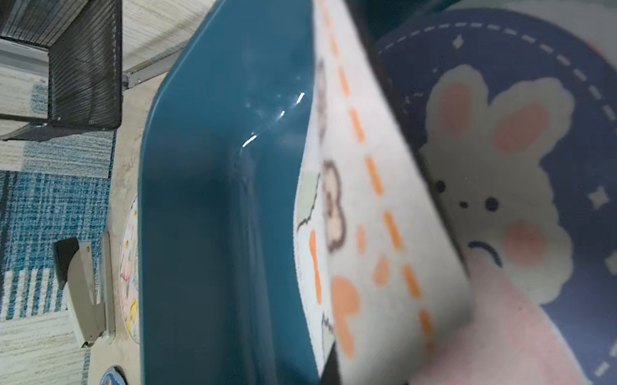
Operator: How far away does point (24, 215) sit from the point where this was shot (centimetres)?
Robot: The depth is 60.5 cm.
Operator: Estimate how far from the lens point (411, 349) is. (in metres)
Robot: It's roughly 0.071 m from the lens.
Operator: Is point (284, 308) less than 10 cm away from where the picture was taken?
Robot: Nope
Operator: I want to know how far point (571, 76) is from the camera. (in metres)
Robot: About 0.103 m.
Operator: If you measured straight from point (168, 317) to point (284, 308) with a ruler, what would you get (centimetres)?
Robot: That's roughly 6.7 cm.
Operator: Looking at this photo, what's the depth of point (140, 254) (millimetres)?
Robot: Roughly 223 mm from the viewpoint.
